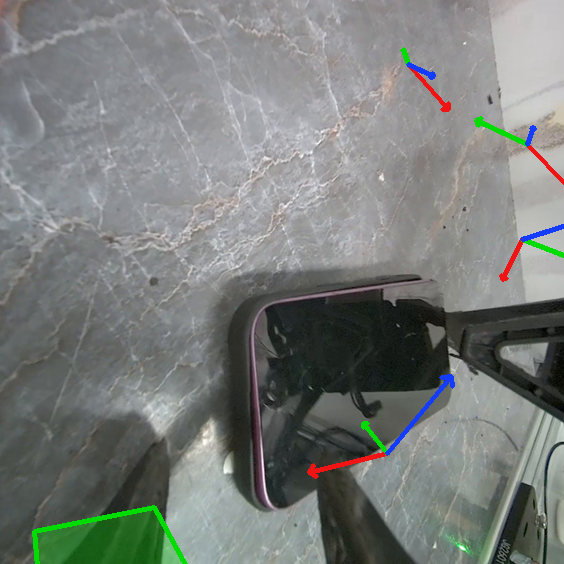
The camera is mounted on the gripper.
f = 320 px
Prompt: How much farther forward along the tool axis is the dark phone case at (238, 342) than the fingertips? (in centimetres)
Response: 3.0 cm

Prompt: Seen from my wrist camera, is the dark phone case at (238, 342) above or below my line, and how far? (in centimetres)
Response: up by 1.8 cm

